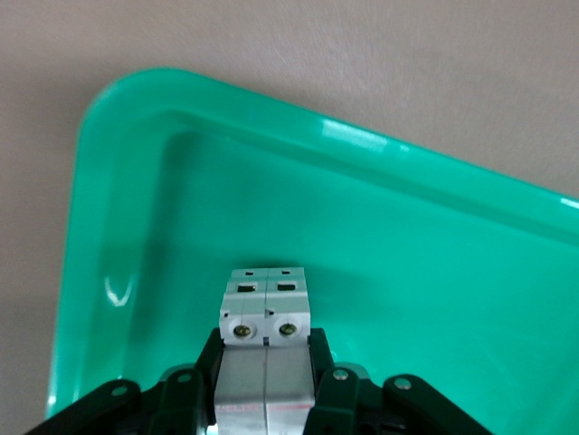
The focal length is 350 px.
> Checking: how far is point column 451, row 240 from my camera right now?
Looks like 17.9 cm.
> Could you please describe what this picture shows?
Black gripper fingers hold a pale grey, block-shaped device with two screws over a shiny green tray on a plain greyish surface.
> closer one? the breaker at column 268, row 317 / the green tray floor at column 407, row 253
It looks like the breaker is nearer.
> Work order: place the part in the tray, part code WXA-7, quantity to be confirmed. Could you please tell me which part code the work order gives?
WXA-7
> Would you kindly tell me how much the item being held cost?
I'm sorry, but I can't tell its price from a photo.
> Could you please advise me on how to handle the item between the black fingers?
Hold it firmly by its sides
